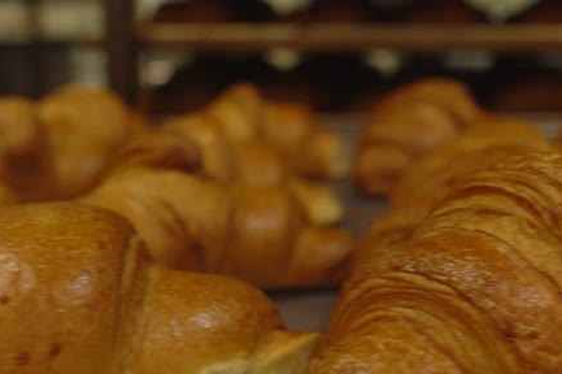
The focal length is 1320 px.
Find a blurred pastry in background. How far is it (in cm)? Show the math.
Pixel: (410, 130)
Edge pixels: (354, 177), (466, 86)
Size in pixels = √((466 − 354)² + (177 − 86)²) = 144 px
Actual size ≈ 9.0 cm
Depth = focal length × actual size / size in pixels = 1320 × 9.0 / 144 = 82.5 cm
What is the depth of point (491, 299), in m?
0.455
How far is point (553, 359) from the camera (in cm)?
45.4
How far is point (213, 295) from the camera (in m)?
0.489
